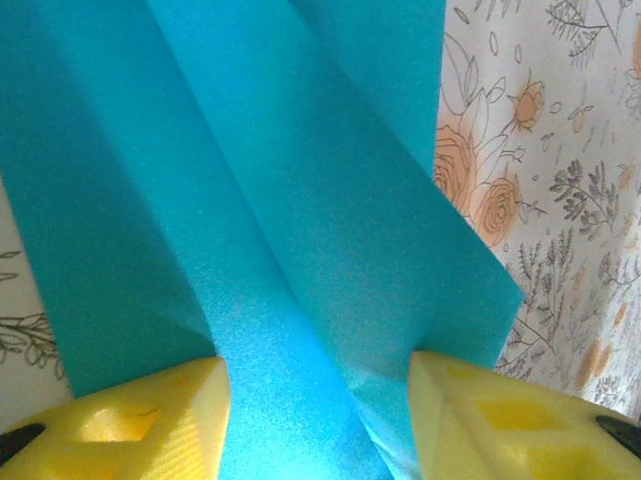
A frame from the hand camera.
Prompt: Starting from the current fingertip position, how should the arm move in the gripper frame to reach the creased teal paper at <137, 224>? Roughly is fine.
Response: 3 centimetres left / 4 centimetres up / 0 centimetres back

